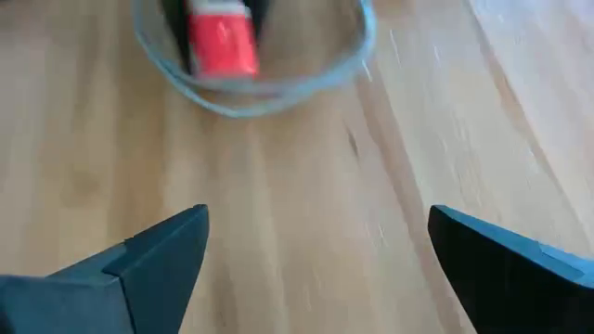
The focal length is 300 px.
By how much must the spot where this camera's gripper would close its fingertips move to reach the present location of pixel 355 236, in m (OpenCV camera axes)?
(0.021, 0.018, 0.054)

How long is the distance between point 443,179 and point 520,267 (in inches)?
4.56

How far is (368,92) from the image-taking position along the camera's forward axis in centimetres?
19.6

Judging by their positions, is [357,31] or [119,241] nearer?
[119,241]

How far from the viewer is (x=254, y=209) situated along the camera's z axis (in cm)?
16.6

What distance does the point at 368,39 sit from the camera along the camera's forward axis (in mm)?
211

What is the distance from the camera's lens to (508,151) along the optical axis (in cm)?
18.5

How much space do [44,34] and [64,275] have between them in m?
0.218

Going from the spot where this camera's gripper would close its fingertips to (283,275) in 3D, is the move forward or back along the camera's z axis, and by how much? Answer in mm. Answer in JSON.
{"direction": "forward", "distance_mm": 46}

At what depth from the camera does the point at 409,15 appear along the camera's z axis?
22.1 cm

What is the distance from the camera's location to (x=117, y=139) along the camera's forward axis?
0.580ft

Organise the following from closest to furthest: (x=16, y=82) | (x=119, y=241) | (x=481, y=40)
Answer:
(x=119, y=241) < (x=16, y=82) < (x=481, y=40)

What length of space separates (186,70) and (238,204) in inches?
3.80

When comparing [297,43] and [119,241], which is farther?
[297,43]

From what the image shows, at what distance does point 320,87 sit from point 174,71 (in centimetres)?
9.5

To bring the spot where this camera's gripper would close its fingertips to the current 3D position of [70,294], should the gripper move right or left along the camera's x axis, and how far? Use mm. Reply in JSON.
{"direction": "left", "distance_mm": 49}

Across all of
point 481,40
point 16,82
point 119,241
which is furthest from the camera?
point 481,40

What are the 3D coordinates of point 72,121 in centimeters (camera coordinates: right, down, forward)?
(-13.5, -2.8, 18.0)

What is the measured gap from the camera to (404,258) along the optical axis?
160 millimetres

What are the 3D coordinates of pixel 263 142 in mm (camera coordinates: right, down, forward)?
(-20, -15, 180)

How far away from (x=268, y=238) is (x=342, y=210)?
4.4cm

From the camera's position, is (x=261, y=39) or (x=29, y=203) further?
(x=261, y=39)

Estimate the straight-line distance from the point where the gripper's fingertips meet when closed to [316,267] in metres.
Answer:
0.058

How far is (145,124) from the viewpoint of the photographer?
0.181 metres

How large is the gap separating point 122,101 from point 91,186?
0.056 meters

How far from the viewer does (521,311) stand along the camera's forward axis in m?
0.068

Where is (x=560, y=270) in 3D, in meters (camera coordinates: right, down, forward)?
(0.054, 0.021, 0.061)
